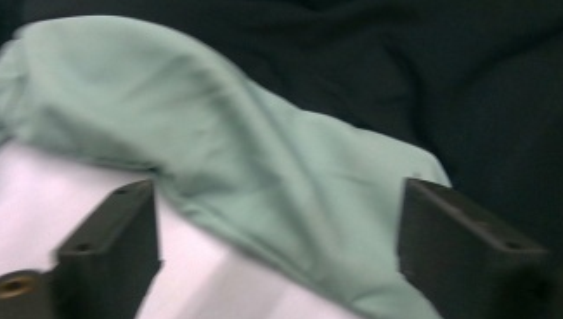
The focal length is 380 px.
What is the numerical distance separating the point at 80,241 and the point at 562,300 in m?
0.083

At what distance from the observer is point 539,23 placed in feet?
0.748

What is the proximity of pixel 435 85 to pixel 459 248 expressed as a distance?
14.3 cm

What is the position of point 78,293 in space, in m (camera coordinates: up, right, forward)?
(-0.023, -0.035, 0.061)

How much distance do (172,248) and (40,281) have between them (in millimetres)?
85

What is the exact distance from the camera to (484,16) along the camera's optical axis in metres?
0.227

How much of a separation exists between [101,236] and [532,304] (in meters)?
0.079

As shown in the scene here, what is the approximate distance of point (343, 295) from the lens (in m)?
0.143

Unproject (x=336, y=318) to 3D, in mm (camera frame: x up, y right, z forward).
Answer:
(-61, 21, 143)

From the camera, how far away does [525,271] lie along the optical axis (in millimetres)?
68

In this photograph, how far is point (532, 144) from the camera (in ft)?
0.613

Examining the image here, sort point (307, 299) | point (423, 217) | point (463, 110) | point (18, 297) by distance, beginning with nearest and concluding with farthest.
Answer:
point (18, 297), point (423, 217), point (307, 299), point (463, 110)

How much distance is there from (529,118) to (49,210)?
8.99 inches

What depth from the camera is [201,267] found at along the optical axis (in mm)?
144

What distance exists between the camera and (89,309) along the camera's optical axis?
62 mm

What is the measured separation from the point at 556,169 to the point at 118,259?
19.5cm

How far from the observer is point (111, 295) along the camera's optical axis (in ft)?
0.213

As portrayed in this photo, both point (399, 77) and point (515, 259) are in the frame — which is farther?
point (399, 77)

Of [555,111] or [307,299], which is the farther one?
[555,111]

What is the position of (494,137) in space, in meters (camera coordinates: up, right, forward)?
(0.010, 0.102, 0.190)

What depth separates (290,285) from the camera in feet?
0.473

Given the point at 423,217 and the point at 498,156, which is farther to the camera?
the point at 498,156

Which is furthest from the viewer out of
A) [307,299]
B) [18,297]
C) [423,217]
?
[307,299]
